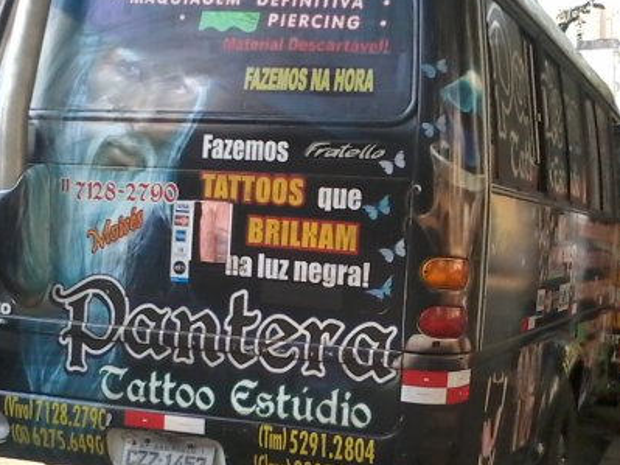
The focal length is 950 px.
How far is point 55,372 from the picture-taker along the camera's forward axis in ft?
12.4

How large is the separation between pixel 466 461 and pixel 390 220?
3.09 feet

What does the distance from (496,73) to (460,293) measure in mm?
965

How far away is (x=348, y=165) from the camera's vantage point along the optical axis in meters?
3.39

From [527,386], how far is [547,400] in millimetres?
466

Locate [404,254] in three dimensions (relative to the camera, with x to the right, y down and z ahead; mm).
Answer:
(333, 76, 3319)

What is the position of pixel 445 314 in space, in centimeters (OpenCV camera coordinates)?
(47, 29, 330)

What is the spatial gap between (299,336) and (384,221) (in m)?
0.53

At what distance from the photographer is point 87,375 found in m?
3.72

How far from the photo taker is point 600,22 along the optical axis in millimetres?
79077

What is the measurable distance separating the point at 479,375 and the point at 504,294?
1.27 ft

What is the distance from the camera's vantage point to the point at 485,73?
11.5ft

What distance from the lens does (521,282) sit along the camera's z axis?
3961 millimetres

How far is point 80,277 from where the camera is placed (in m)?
3.73

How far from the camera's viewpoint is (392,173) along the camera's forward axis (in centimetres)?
333

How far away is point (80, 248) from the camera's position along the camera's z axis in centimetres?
373

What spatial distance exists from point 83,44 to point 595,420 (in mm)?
5615

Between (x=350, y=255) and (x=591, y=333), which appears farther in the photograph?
(x=591, y=333)

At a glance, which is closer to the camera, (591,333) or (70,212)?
(70,212)

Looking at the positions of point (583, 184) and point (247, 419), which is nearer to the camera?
point (247, 419)

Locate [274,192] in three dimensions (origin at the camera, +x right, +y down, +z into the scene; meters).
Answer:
(-0.13, -0.15, 3.48)
